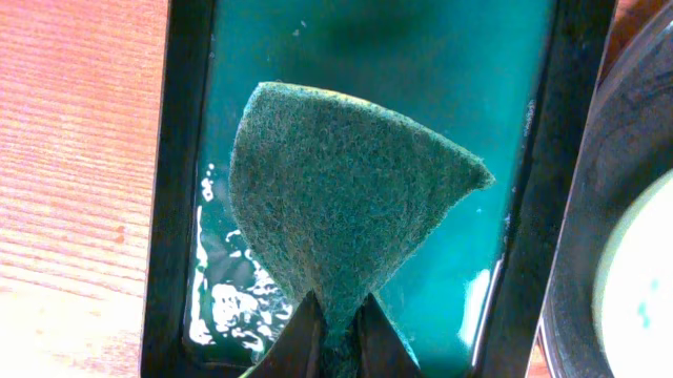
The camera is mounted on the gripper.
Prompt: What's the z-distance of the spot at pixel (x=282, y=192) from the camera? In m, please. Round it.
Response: 0.09

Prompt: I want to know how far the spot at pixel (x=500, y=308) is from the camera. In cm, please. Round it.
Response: 19

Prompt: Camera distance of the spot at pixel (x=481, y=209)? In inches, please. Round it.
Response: 8

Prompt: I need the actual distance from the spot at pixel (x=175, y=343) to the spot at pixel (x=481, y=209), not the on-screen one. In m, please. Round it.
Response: 0.19

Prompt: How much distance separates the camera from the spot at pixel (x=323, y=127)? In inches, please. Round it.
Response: 3

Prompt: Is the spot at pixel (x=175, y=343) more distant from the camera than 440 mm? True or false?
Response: false

